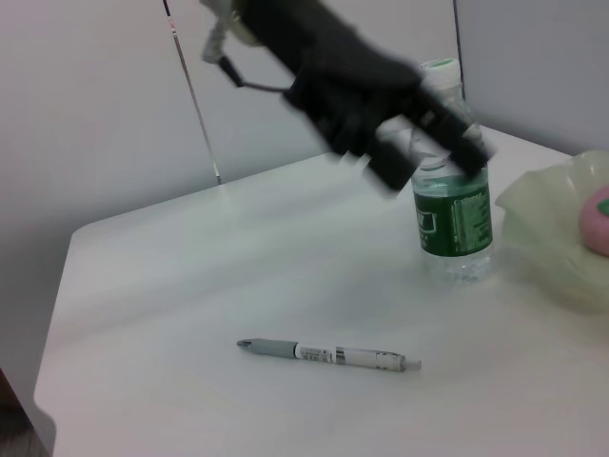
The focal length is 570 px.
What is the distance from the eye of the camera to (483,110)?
0.888 metres

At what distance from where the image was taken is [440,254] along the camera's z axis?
478 millimetres

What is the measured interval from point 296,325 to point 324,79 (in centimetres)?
21.7

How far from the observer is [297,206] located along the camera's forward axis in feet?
2.376

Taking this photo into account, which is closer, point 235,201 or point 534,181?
point 534,181

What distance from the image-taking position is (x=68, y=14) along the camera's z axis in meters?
0.737

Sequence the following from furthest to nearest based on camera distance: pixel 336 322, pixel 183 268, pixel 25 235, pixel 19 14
pixel 25 235 → pixel 19 14 → pixel 183 268 → pixel 336 322

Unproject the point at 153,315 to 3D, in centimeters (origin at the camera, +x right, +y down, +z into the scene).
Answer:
(-14.9, 8.1, 54.9)

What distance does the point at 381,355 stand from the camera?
41.0cm

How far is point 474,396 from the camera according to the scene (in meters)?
0.368

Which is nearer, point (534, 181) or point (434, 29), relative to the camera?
point (534, 181)

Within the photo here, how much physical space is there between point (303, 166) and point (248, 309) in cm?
38.5

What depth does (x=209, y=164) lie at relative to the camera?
2.840ft

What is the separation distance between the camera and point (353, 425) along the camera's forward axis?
14.47 inches

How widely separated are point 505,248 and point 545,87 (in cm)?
31.0

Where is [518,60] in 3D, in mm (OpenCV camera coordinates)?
(273, -224, 768)

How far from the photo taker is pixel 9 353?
89.1 cm

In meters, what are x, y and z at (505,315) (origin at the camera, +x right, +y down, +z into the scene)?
(0.146, 0.065, 0.436)

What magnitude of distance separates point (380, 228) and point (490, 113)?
1.204ft

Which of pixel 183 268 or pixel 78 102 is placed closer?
pixel 183 268

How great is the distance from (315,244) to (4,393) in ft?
4.912

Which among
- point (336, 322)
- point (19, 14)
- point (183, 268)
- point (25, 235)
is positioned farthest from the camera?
point (25, 235)

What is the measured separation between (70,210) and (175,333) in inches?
16.14
